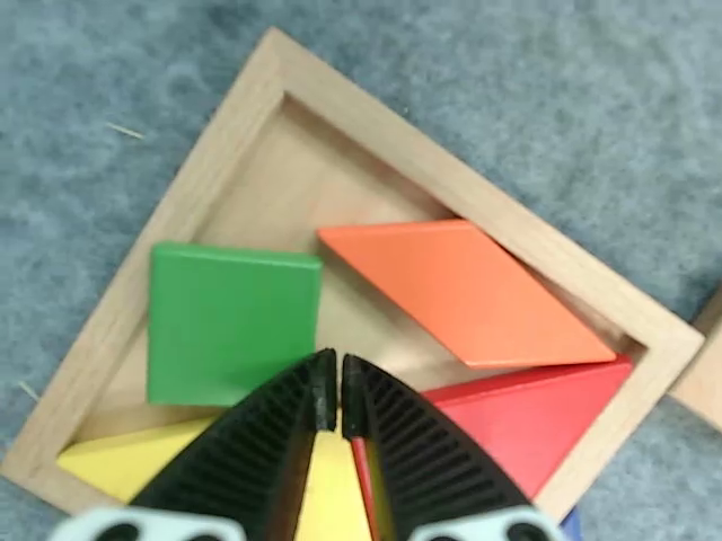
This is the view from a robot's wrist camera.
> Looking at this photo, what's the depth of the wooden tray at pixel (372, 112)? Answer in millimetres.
about 110 millimetres
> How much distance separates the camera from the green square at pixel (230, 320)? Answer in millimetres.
about 110 millimetres
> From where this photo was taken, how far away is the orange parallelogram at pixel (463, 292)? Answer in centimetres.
about 11.5 centimetres
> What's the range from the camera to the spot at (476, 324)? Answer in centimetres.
about 11.6 centimetres
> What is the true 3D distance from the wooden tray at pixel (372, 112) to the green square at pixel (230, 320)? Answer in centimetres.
about 5.5 centimetres
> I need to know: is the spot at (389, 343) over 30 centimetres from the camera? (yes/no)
no
